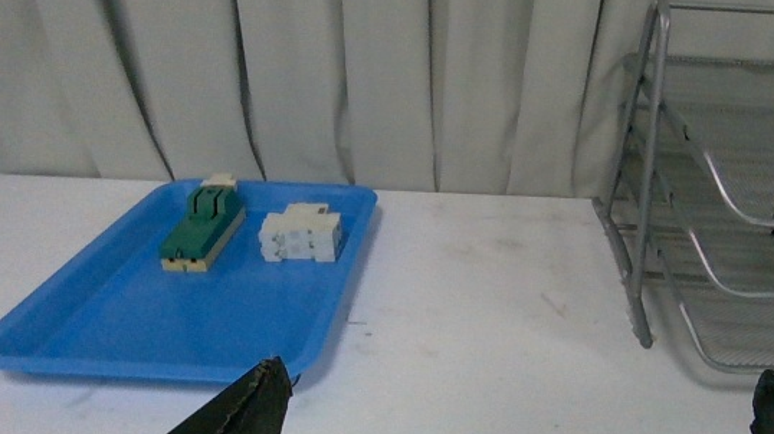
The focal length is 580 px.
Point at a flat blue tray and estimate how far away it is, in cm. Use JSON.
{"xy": [87, 321], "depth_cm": 51.1}
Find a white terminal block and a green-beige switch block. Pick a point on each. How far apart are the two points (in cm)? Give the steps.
White terminal block: at (299, 236), depth ≈ 59.2 cm
Green-beige switch block: at (202, 226), depth ≈ 60.1 cm
Gap in the image plane ≈ 10.7 cm
Depth gap = 60.1 - 59.2 = 0.9 cm
Straight-line distance = √(gap in the image plane² + depth gap²) = √(10.7² + 0.9²) = 10.7 cm
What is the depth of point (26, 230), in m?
0.647
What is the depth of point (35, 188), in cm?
73.6
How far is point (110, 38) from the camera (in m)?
0.643
